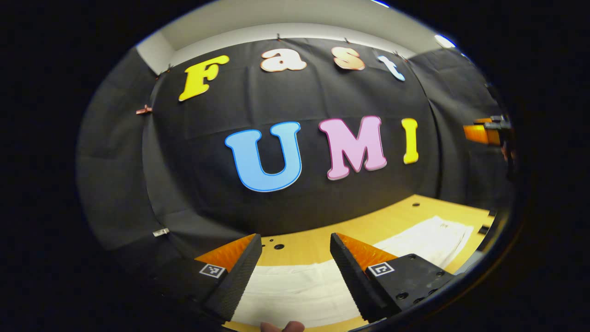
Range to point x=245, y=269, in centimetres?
8
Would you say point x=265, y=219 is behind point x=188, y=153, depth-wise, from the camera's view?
yep
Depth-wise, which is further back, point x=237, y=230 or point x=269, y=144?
point x=237, y=230
